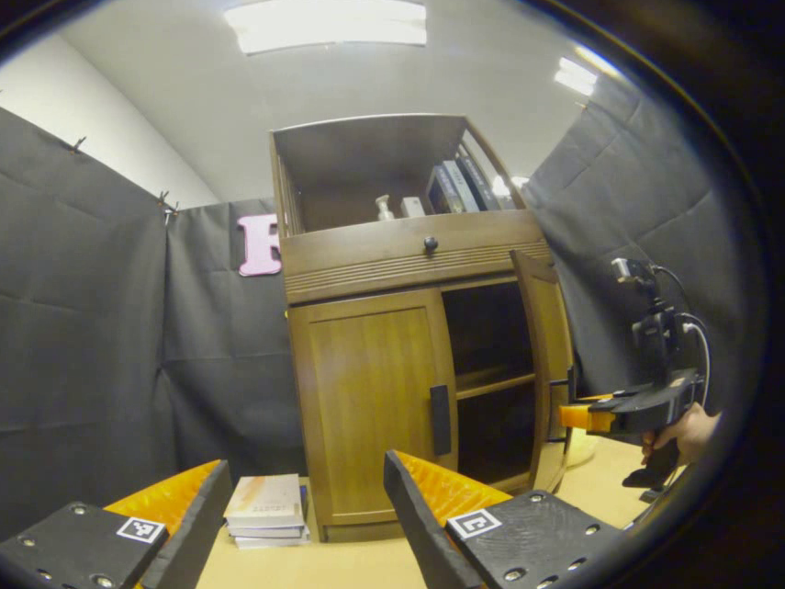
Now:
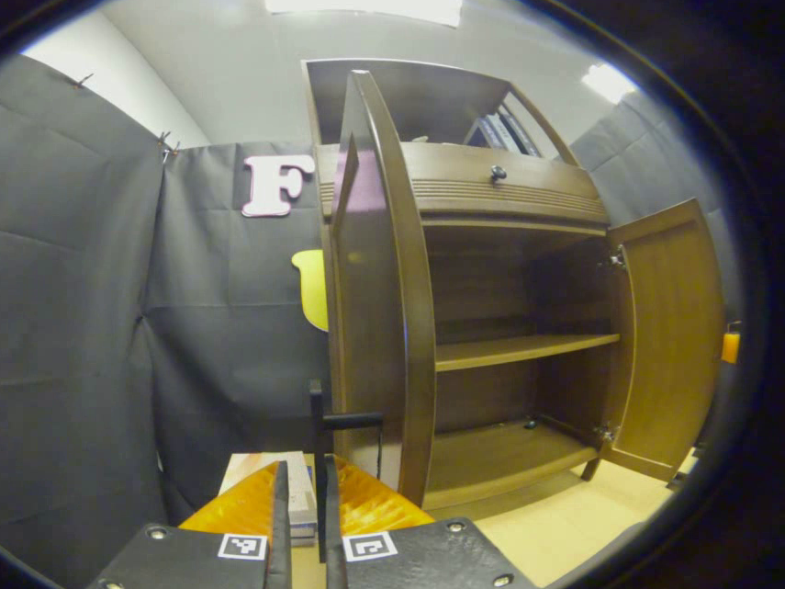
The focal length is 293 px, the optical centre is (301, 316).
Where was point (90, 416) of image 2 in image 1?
[121, 450]
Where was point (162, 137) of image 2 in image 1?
[162, 197]
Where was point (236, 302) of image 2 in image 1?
[239, 353]
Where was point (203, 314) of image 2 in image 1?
[212, 364]
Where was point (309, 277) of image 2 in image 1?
hidden
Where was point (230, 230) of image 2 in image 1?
[230, 289]
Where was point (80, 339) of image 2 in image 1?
[110, 390]
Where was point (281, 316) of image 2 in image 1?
[278, 364]
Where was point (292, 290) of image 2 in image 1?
[285, 341]
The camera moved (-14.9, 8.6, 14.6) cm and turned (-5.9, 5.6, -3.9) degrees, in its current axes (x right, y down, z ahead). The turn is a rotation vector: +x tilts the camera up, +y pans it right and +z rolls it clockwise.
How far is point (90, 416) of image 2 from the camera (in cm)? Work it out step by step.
Same point in image 1: (121, 450)
Lens distortion: too large to triangulate
Estimated depth: about 61.2 cm
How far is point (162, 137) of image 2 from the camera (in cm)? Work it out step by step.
Same point in image 1: (162, 197)
Lens distortion: too large to triangulate
Estimated depth: about 110.4 cm
